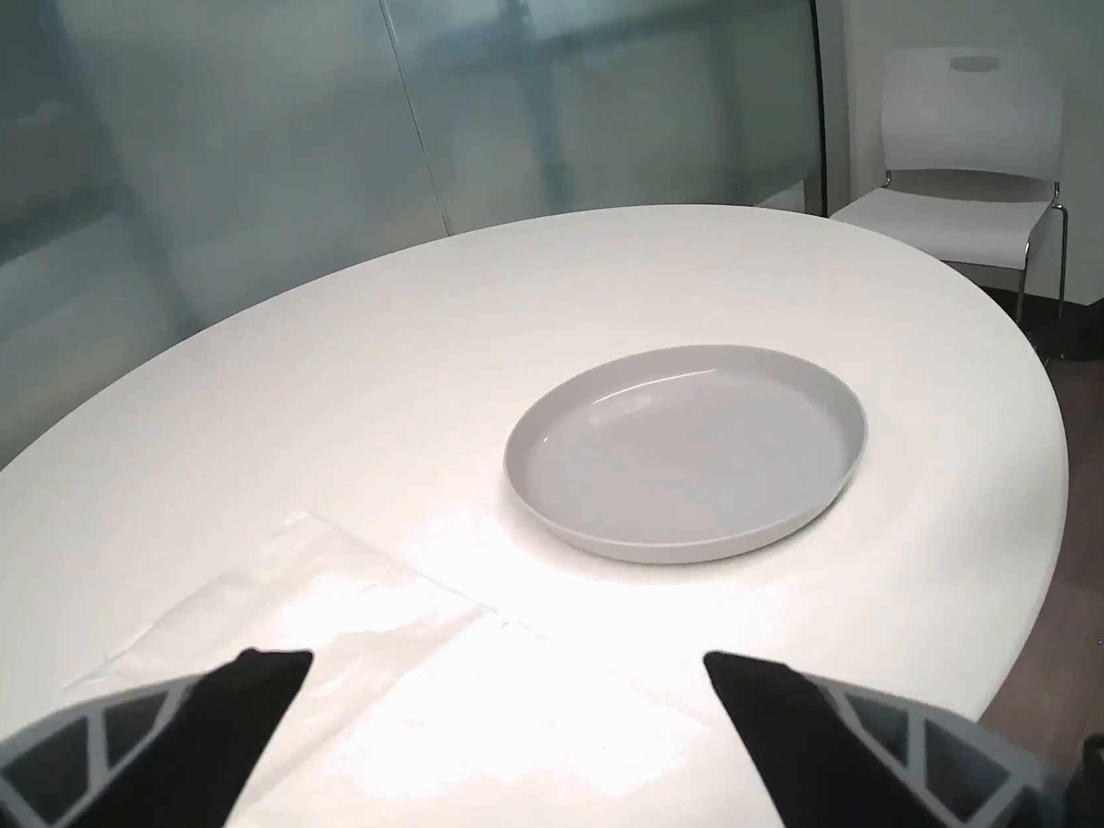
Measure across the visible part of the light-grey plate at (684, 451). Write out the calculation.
Real size ~ 18.2 cm
Opposite edges: (505, 468), (865, 440)
Apparent size = sqrt((865 - 505)**2 + (468 - 440)**2) = 361 px
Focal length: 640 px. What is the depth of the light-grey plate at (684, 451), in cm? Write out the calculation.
Depth = focal length * real size / apparent size = 640 * 18.2 / 361 = 32.3 cm
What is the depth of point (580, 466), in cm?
35.5
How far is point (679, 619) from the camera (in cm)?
25.9
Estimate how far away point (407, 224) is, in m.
1.051
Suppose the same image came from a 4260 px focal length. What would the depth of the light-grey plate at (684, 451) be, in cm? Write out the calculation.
Depth = focal length * real size / apparent size = 4260 * 18.2 / 361 = 214.8 cm
